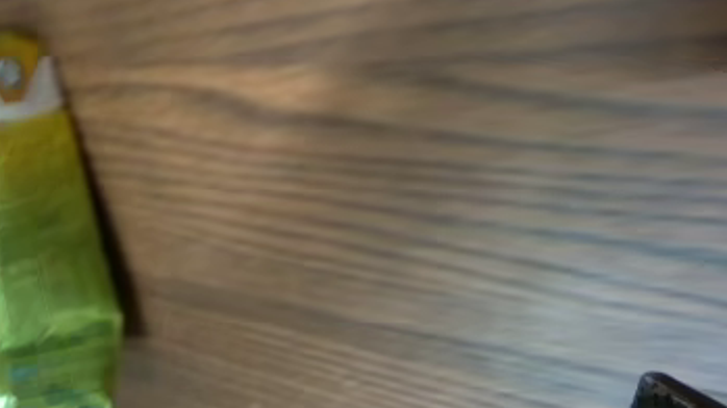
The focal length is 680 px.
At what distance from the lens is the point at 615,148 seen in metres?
0.145

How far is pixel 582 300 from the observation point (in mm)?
163

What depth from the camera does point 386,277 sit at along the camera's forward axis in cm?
18.5

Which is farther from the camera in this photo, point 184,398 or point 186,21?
point 184,398

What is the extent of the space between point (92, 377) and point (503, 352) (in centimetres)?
13.0

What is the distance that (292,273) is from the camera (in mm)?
200

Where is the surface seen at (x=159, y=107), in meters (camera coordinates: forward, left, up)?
(0.195, 0.061, 0.029)

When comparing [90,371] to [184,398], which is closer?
[90,371]

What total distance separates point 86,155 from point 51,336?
59 mm

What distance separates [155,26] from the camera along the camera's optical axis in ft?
0.601

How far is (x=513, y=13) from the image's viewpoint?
14.2 cm

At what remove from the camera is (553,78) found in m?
0.144

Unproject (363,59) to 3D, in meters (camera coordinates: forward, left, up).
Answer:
(0.161, 0.000, 0.035)

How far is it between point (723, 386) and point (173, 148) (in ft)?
0.500

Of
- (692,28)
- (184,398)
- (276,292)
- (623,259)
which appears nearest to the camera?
(692,28)

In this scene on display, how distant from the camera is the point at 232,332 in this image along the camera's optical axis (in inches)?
8.76

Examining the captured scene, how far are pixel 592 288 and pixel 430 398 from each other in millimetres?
61

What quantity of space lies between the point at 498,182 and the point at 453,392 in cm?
6.6

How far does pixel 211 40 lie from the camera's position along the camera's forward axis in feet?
0.581

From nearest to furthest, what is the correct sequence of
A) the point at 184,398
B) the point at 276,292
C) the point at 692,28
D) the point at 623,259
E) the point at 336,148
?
the point at 692,28 → the point at 623,259 → the point at 336,148 → the point at 276,292 → the point at 184,398

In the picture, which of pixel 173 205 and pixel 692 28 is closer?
pixel 692 28

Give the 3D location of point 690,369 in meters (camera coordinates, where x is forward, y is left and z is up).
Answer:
(0.159, -0.072, -0.036)

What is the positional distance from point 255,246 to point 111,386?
7.5 centimetres
